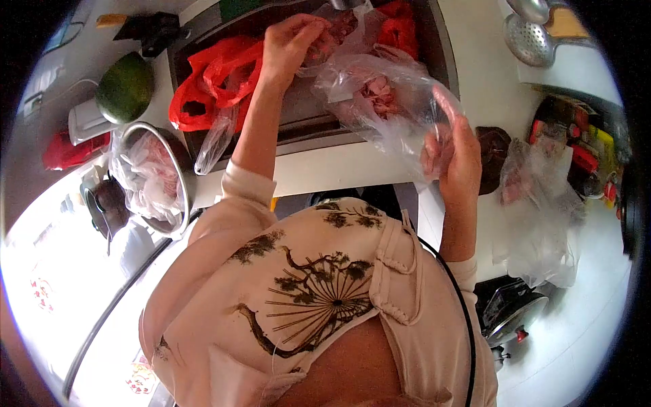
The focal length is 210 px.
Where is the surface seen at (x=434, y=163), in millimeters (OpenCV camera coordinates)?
(141, -55, 228)

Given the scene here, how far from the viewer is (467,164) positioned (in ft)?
0.616

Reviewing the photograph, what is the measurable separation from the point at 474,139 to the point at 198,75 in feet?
1.678

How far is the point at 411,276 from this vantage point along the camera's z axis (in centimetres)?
21.5

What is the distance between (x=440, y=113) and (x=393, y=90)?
24.4 centimetres

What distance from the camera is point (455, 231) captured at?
0.242 meters

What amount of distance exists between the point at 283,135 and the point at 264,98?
1.188 ft

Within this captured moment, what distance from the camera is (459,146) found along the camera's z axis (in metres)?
0.189

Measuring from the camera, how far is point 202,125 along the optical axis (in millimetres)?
358

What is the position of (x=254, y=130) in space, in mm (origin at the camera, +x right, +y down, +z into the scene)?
(-95, -109, 269)

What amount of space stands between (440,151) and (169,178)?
0.602m

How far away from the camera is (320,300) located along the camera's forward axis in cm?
17.2

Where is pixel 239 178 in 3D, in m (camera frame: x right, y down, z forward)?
(-0.122, -0.043, 0.291)

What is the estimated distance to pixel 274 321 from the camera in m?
0.147

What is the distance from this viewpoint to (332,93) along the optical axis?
31.3 centimetres

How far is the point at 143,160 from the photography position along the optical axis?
1.333 ft
